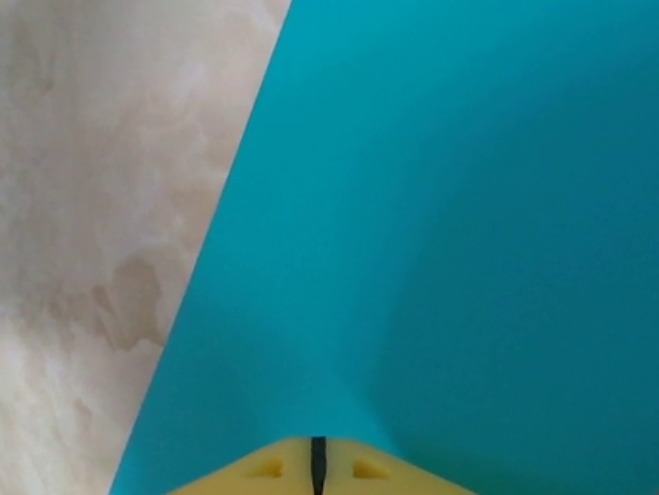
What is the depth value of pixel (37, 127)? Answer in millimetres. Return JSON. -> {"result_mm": 200}
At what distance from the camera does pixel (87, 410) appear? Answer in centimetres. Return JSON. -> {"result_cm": 20.5}
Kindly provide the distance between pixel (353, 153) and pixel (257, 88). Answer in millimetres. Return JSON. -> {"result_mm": 30}
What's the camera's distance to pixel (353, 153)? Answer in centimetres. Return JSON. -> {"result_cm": 11.0}
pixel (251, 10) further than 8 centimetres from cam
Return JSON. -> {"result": true}
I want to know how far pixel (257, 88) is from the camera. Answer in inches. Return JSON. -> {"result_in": 5.0}
